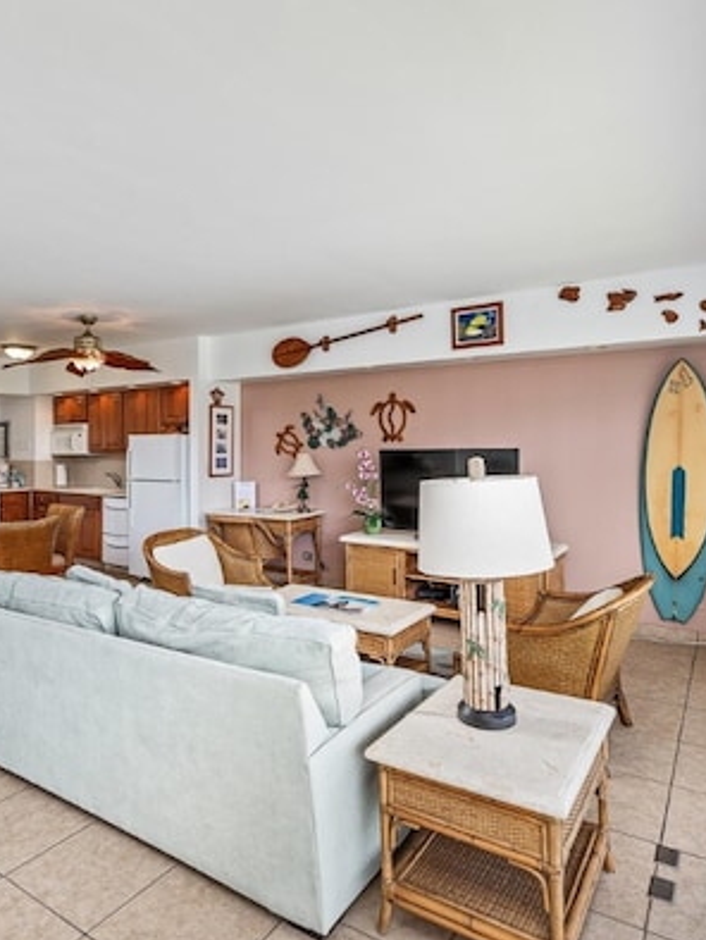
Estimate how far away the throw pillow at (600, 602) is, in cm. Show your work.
Opposite edges: (570, 615), (623, 592)
Actual size ≈ 25.6 cm
Size in the image = sqrt((623 - 570)^2 + (615 - 592)^2) = 58 px
Focal length ≈ 640 px
Distance = focal length * actual size / size in the image = 640 * 25.6 / 58 = 282.5 cm
